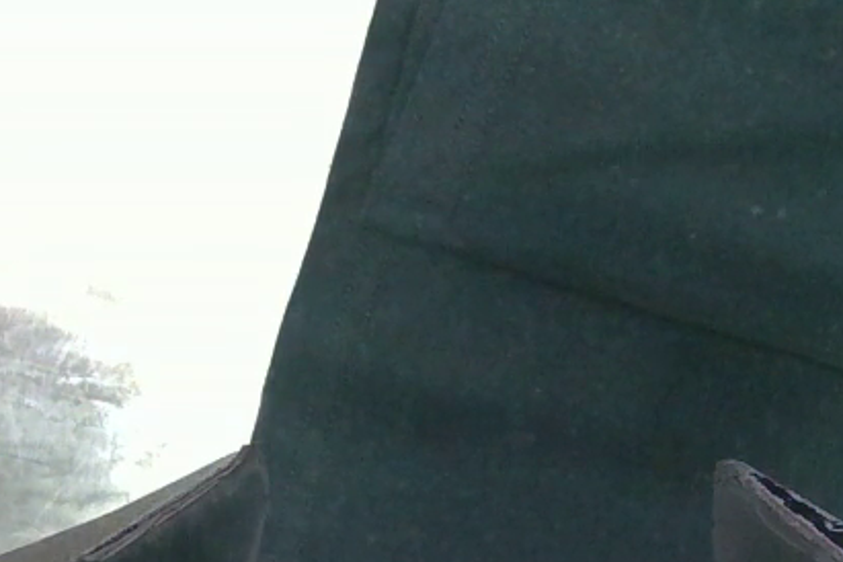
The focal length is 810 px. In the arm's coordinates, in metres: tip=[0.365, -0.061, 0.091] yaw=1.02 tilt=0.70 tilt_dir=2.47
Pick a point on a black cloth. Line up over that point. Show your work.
Black cloth: pixel (782, 179)
Where the gripper would land: (471, 392)
Error right in the image ≈ 0.083 m
Error up in the image ≈ 0.059 m
Image right, in the arm's axes = (cos(yaw), sin(yaw)) = (cos(1.02), sin(1.02)) = (0.523, 0.852)
Image up, in the arm's axes = (-sin(yaw), cos(yaw)) = (-0.852, 0.523)
Move = error right × image right + error up × image up = 0.083 × (0.523, 0.852) + 0.059 × (-0.852, 0.523) = (-0.007, 0.102) m
Target = tip + move = (0.365, -0.061) + (-0.007, 0.102) = (0.358, 0.041) m
Length of the move = √((-0.007)² + 0.102²) = 0.102 m
Lined up already (within 0.02 m)? 0.102 ≥ 0.02, so no
